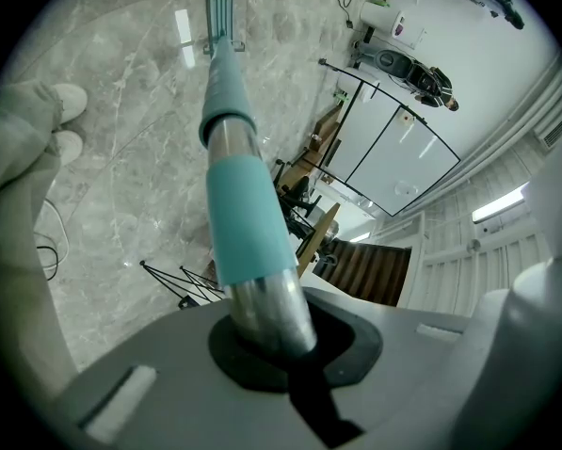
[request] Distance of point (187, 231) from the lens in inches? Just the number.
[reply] 35.3
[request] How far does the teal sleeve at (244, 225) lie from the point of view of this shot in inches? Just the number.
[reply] 3.0
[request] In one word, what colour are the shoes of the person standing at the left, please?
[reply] White
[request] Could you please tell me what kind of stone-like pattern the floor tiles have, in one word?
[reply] Marbled
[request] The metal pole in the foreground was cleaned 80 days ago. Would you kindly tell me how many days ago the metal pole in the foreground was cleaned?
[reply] 80 days ago
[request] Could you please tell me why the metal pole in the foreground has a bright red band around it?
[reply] The band is teal, not red.
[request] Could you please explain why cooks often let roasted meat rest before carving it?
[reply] Resting helps the meat keep more of its juices when it is cut.
